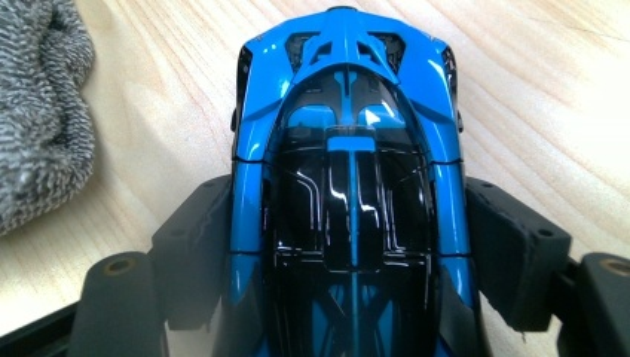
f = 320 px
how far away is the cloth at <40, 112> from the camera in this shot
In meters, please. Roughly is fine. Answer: It's roughly 0.10 metres from the lens.
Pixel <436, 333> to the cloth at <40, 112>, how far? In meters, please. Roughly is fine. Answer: They're about 0.13 metres apart.
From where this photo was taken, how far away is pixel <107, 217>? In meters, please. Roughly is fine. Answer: Maybe 0.11 metres.
